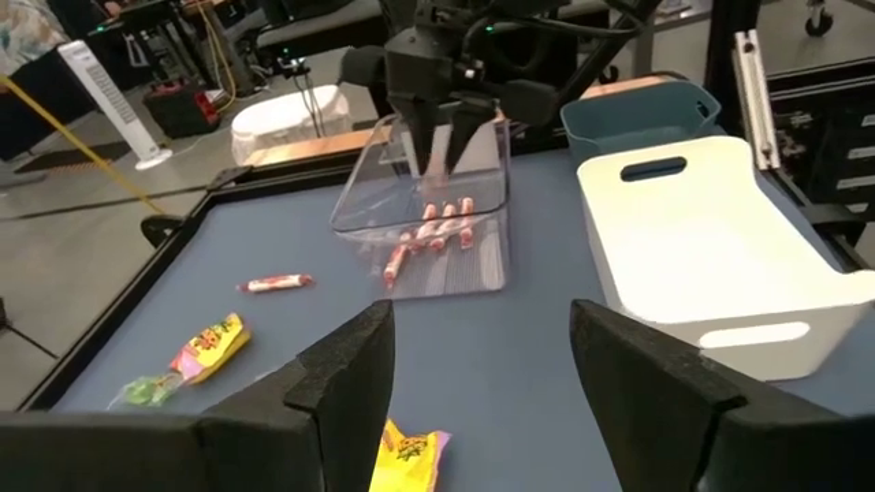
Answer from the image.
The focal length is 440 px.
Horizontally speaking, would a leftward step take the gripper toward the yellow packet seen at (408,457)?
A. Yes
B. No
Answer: A.
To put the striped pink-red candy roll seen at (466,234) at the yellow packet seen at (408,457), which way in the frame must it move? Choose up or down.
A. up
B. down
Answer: B.
